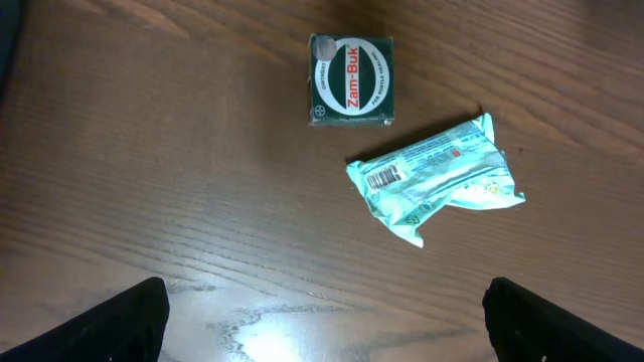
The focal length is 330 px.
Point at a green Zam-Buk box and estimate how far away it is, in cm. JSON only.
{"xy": [352, 59], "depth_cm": 23.8}
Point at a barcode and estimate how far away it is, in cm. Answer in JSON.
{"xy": [385, 176], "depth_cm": 24.4}
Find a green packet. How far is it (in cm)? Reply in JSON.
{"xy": [446, 171], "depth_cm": 24.0}
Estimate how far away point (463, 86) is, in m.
0.277
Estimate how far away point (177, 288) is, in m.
0.249
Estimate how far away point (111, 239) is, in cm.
24.1
